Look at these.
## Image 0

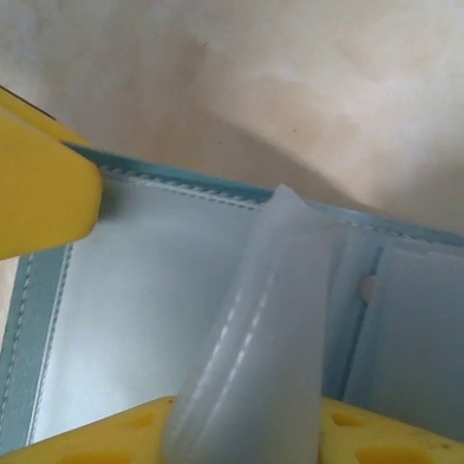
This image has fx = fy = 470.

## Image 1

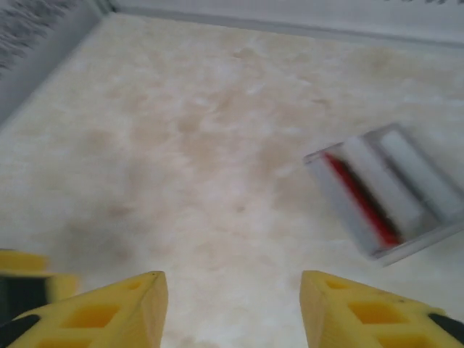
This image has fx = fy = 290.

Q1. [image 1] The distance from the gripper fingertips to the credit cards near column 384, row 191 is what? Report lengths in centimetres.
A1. 18.0 centimeters

